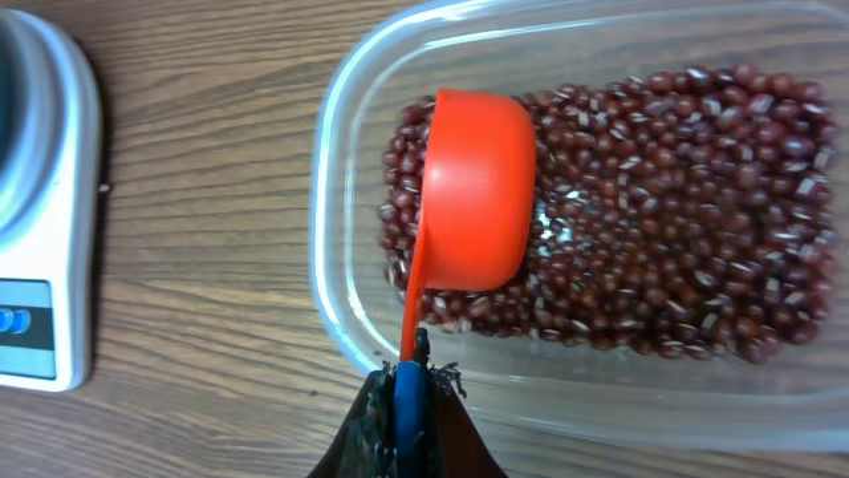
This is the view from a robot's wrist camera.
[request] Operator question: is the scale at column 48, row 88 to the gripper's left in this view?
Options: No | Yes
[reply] Yes
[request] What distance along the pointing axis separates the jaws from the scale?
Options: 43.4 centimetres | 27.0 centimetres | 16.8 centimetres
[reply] 16.8 centimetres
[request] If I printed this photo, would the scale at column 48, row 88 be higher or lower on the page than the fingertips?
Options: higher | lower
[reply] higher
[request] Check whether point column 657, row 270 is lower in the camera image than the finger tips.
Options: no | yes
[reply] no
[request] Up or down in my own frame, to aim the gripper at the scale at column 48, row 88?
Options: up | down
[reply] up
